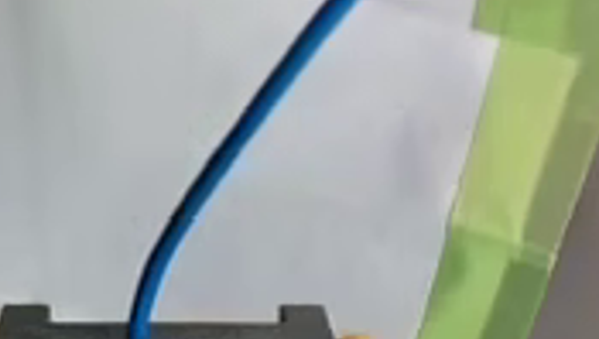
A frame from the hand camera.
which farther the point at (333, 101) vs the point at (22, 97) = point at (22, 97)
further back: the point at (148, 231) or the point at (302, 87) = point at (148, 231)
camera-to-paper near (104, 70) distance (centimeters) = 44.9
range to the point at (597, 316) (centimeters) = 41.2
